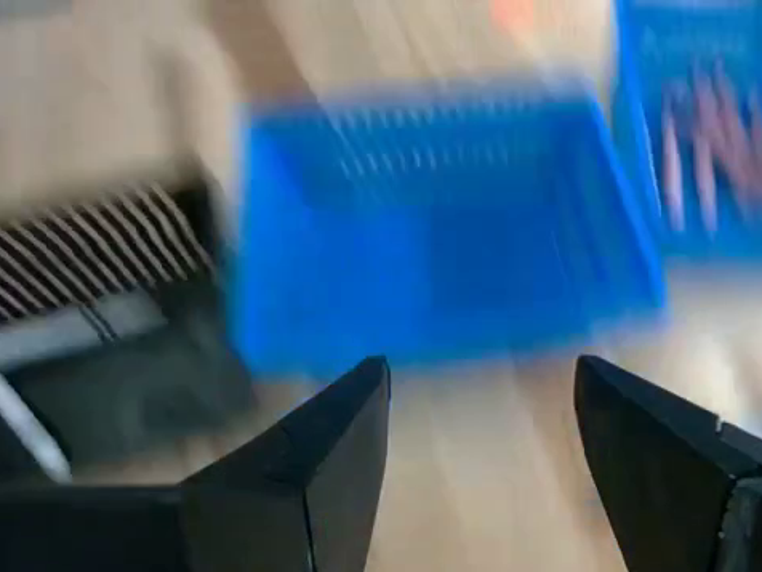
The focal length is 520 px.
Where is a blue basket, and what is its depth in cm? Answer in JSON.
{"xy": [442, 242], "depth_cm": 25.3}
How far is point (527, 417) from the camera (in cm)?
22.0
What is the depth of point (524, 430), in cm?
21.7
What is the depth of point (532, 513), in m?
0.204
